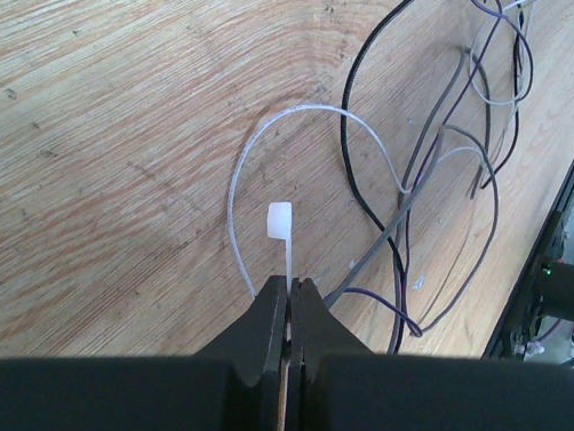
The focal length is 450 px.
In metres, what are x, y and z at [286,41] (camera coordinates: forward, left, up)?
(0.182, 0.000, 0.069)

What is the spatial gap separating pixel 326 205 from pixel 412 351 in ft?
0.496

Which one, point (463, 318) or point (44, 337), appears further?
point (463, 318)

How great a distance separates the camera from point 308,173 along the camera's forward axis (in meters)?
0.202

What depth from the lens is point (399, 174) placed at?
262 mm

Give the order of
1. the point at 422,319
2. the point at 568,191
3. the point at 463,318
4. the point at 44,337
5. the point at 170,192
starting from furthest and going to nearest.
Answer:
1. the point at 568,191
2. the point at 463,318
3. the point at 422,319
4. the point at 170,192
5. the point at 44,337

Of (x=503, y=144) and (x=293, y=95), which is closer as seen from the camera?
(x=293, y=95)

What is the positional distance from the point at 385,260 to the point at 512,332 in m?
0.273

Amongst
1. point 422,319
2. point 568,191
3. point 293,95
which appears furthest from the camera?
point 568,191

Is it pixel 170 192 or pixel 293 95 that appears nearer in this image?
pixel 170 192

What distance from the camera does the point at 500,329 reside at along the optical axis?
1.464 ft

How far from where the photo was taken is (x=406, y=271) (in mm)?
283

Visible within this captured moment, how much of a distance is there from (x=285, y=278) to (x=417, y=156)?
16.7cm

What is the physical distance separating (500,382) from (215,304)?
147mm

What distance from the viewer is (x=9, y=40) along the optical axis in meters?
0.112

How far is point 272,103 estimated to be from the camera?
181 millimetres

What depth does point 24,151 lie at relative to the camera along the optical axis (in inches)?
4.62

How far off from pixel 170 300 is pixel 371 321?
0.141 metres

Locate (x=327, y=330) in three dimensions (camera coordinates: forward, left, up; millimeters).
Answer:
(93, -9, -24)

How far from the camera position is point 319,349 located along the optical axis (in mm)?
83

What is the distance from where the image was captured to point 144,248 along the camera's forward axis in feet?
0.479

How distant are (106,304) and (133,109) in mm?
61

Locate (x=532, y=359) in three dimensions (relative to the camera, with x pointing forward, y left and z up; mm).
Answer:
(524, -294, -173)
